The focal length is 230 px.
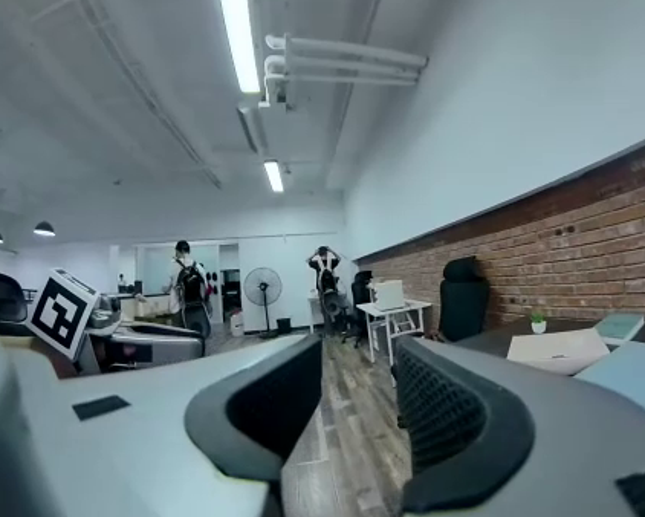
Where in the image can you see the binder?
(644,377)

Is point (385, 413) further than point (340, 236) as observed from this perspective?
No

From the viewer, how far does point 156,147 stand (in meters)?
3.278

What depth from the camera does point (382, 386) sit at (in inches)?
82.54

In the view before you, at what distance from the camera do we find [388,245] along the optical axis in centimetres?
274.8

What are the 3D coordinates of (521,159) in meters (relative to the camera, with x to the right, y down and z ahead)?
(0.958, -0.461, 0.801)

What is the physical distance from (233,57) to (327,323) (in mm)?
4076

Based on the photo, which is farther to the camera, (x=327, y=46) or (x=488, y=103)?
(x=327, y=46)

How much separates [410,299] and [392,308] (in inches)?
23.61

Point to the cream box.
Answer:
(558,349)

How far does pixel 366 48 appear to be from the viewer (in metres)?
1.320

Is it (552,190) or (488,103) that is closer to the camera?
(552,190)

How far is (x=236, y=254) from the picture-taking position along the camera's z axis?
5080mm

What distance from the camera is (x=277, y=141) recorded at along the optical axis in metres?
2.738

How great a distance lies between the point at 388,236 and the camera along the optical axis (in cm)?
271.5

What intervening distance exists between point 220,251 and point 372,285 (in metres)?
3.930

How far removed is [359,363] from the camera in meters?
2.792

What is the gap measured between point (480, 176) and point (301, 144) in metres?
2.879

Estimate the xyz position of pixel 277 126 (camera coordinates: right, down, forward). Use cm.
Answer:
(-54.4, -145.0, 234.0)
